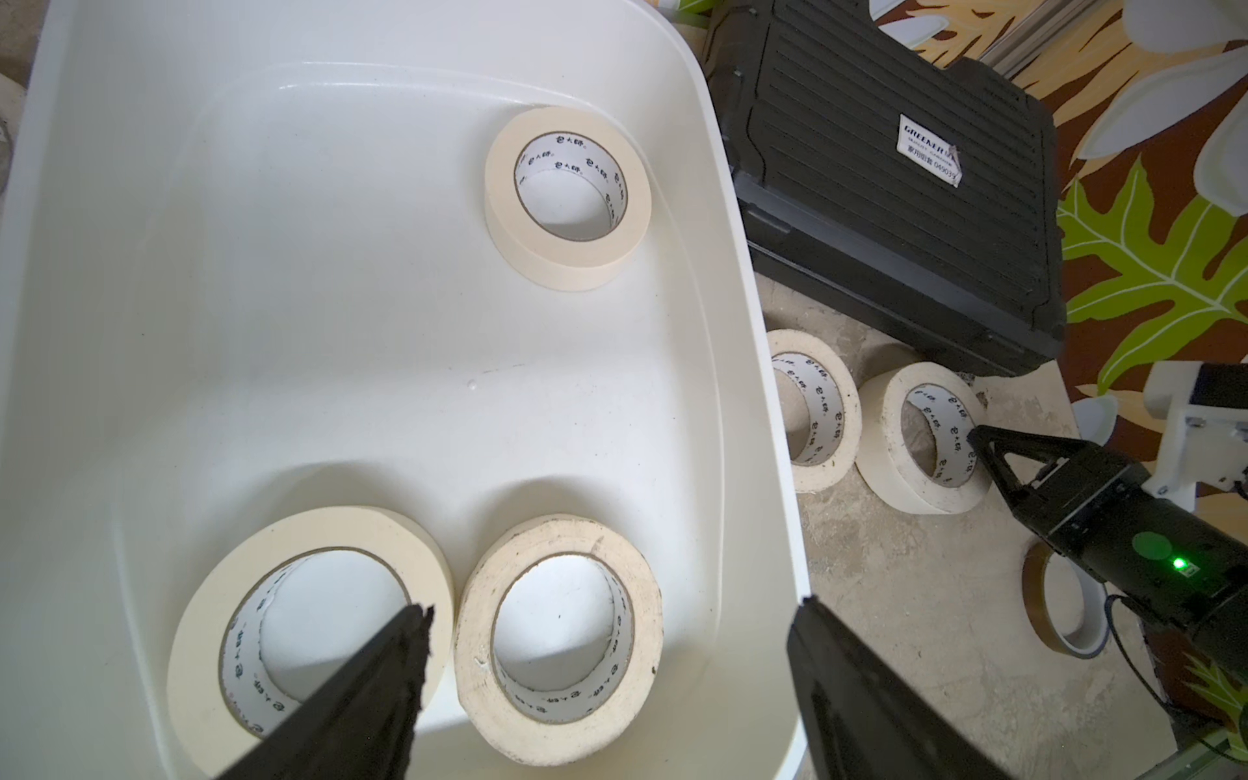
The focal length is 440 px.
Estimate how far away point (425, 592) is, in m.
0.23
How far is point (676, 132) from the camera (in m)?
0.31
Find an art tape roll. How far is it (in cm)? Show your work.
Pixel: (569, 250)
Edges: (568, 108), (568, 290)
Span in the image = 290 − 108 = 182 px
Actual span ≈ 12.3 cm
Depth = focal length × actual span / span in the image = 440 × 12.3 / 182 = 29.7 cm
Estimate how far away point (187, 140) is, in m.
0.25
